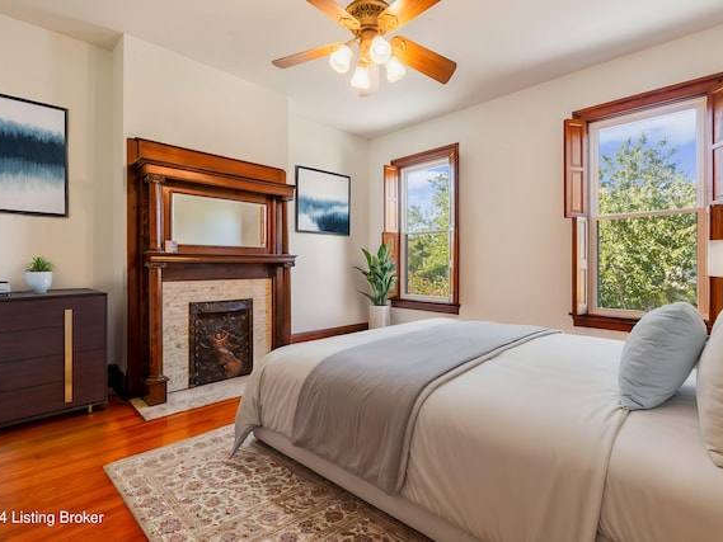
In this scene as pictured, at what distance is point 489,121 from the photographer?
4.15 meters

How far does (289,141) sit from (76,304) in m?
2.74

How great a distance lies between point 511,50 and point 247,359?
368 cm

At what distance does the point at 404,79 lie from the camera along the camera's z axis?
369cm

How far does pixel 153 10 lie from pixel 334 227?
287cm

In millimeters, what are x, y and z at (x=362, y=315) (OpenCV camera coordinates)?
(22, 638, 5422)

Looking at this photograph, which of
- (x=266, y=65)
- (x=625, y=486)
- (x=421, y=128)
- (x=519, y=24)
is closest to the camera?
(x=625, y=486)

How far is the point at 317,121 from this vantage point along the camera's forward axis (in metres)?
4.82

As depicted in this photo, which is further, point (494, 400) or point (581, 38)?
point (581, 38)

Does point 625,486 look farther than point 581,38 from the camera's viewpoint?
No

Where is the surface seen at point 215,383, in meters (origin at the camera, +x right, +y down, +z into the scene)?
(-1.33, 1.03, 3.47)

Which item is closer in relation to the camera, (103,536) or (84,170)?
(103,536)

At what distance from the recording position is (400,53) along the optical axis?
7.68 ft

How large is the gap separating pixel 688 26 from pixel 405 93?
7.57 feet

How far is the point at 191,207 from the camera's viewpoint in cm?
341

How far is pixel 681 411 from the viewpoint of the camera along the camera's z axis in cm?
120

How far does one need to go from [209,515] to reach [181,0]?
3.16 m

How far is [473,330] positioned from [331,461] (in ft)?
4.05

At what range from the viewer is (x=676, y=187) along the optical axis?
3103mm

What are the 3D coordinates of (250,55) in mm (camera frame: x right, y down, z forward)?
(-975, -1910, 3358)

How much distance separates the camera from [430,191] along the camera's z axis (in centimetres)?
492

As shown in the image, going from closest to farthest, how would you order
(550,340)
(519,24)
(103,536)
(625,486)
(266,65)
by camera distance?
1. (625,486)
2. (103,536)
3. (550,340)
4. (519,24)
5. (266,65)

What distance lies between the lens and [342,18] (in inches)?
84.6
